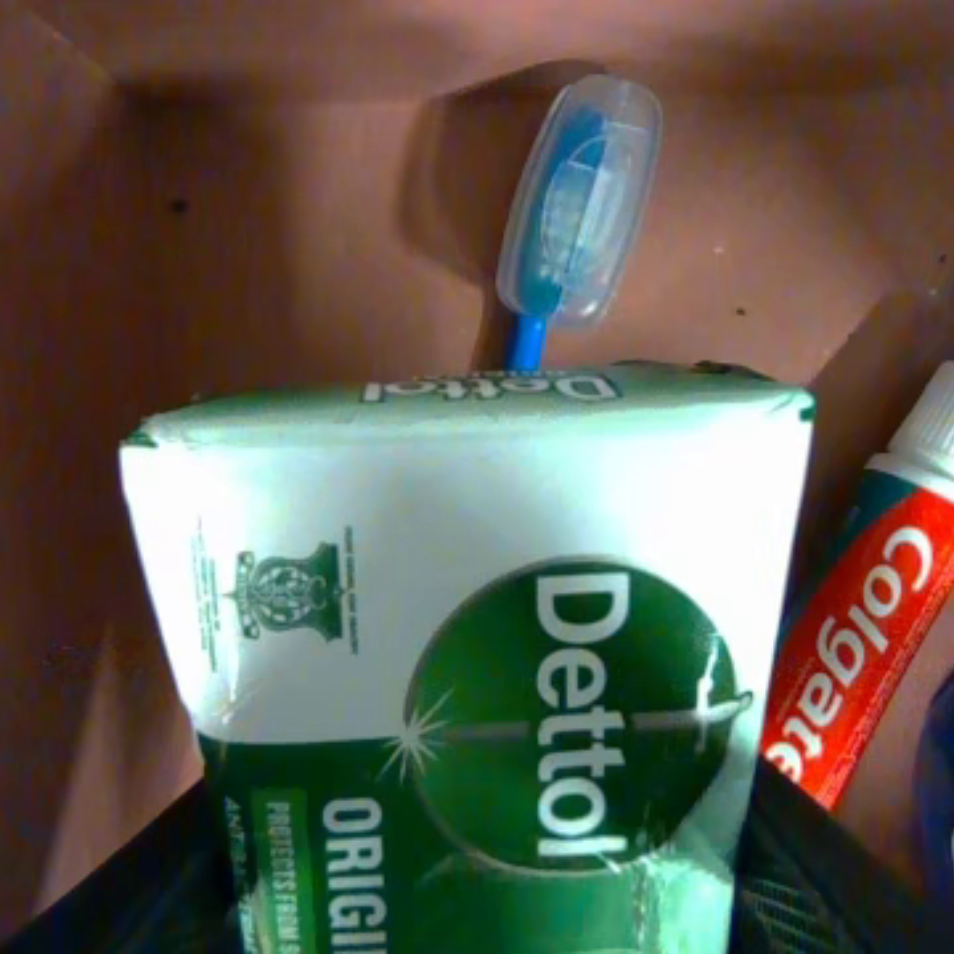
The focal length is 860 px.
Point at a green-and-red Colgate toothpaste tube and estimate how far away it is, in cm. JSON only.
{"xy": [918, 520], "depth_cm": 13.9}
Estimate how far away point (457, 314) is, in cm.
14.8
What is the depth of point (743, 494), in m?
0.064
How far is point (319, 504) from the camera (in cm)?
6.2
